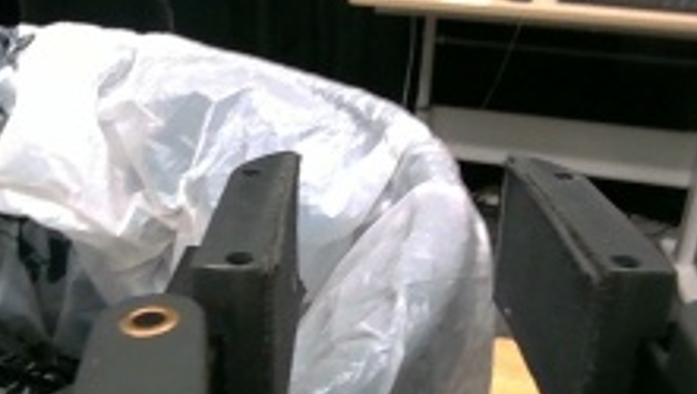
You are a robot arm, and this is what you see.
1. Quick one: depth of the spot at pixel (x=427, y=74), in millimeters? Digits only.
1767
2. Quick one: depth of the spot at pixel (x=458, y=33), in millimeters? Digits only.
1832
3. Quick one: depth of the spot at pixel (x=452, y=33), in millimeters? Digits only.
1829
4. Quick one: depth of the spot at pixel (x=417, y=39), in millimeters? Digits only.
1946
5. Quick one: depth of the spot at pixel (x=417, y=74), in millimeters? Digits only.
1968
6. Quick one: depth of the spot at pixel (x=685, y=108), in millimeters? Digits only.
1785
